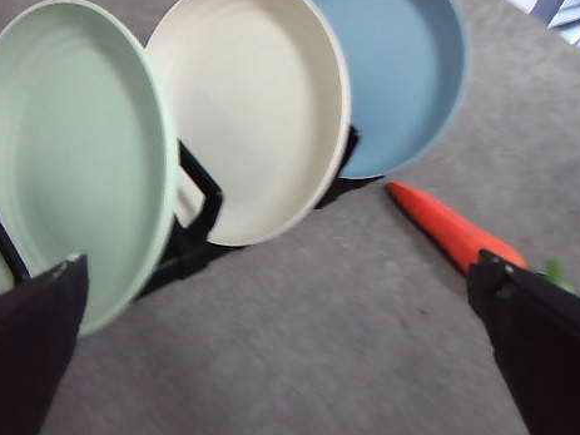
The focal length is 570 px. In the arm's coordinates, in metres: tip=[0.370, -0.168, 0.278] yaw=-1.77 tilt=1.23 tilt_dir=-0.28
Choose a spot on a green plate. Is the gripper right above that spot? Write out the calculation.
Green plate: at (67, 149)
Where the gripper would land: below the picture
Gap right in the picture ≈ -0.108 m
Gap up in the picture ≈ 0.209 m
Picture right, in the arm's axes = (cos(yaw), sin(yaw)) = (cos(-1.77), sin(-1.77)) = (-0.198, -0.980)
Picture up, in the arm's axes = (-sin(yaw), cos(yaw)) = (0.980, -0.198)
Move = gap right × picture right + gap up × picture up = -0.108 × (-0.198, -0.980) + 0.209 × (0.980, -0.198) = (0.226, 0.064) m
Goal = tip + move = (0.370, -0.168) + (0.226, 0.064) = (0.596, -0.104) m
Distance to move = √(0.226² + 0.064²) = 0.235 m
Lined up (within 0.02 m)? 0.235 ≥ 0.02, so no
